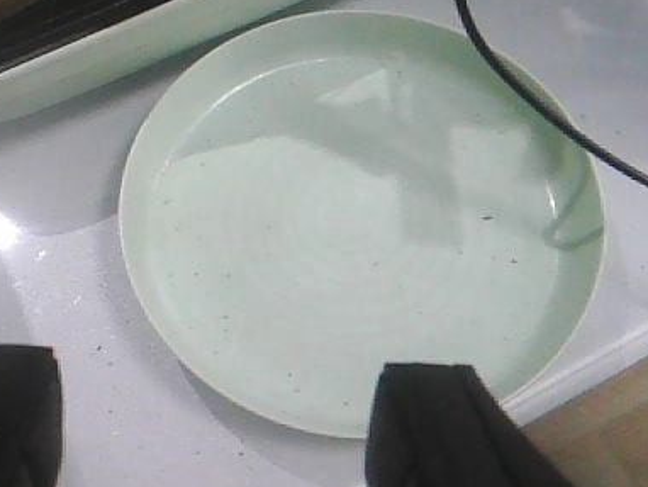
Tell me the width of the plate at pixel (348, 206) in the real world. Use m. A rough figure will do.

~0.18 meters.

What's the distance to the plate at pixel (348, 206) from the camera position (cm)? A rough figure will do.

~34 centimeters.

